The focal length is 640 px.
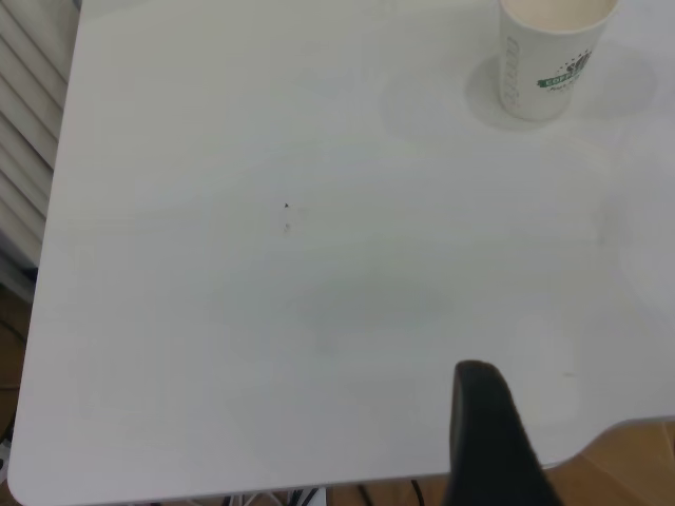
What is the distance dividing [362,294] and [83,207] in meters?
0.260

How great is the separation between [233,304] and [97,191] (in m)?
0.172

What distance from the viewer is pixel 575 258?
1.669 feet

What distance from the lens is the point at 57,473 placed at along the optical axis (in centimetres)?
46.7

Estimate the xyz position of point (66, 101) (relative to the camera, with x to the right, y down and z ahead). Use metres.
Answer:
(-0.266, -0.153, 0.626)

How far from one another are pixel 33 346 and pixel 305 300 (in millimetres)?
217

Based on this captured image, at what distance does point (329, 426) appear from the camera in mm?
466

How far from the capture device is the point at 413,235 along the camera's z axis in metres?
0.530

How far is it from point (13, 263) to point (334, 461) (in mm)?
718

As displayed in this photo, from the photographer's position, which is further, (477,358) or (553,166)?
(553,166)

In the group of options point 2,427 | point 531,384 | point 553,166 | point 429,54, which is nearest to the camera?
point 531,384

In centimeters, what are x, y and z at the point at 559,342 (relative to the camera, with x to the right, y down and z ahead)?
(15.9, 6.0, 47.9)

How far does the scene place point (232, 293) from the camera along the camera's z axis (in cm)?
52.1

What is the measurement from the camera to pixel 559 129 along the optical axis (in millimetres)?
565

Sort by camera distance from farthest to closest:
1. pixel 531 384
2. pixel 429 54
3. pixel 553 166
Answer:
pixel 429 54 → pixel 553 166 → pixel 531 384

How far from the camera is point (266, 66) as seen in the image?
2.056 ft

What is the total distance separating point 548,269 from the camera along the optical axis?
1.663 ft

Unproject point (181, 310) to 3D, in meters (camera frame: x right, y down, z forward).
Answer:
(-0.130, 0.040, 0.517)

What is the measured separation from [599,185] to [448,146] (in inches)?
5.06

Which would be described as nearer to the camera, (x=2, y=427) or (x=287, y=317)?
(x=287, y=317)

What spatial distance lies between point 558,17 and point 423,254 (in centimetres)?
21.1

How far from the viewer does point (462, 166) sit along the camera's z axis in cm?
55.7

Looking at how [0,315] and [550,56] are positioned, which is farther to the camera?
[0,315]
